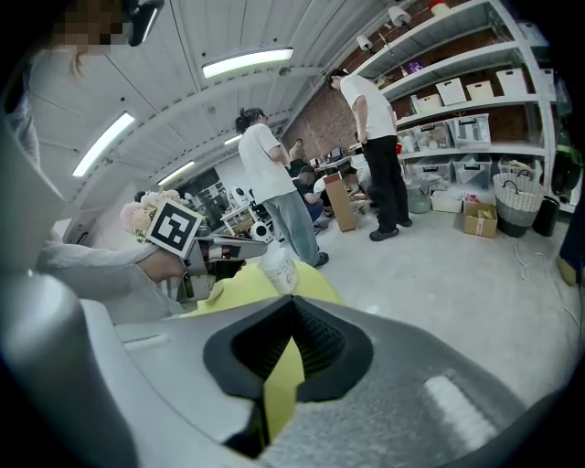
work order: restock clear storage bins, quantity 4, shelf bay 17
How far apart are the pale upright tub near (279, 266) and the spot at pixel (368, 252) in real space, point to point? A rough figure will do.
About 44 inches.

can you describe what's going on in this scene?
it's a busy indoor workspace with a white ceiling, bright strip lights and a brick wall lined with white shelves. a few people are standing or sitting around in the background, and some storage bins and baskets sit along the right side. up close there's a grey gripper near something yellow, with another arm holding a device with a black and white square marker on the left.

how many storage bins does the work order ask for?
4 bins

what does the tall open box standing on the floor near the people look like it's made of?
it looks like it's made of brown cardboard.

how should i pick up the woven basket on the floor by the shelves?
lift it by its handles, keeping it upright

Which one is more distant from the lens: the pale upright tub near (279, 266) or the spot at pixel (356, 303)?
The spot at pixel (356, 303) is farther.

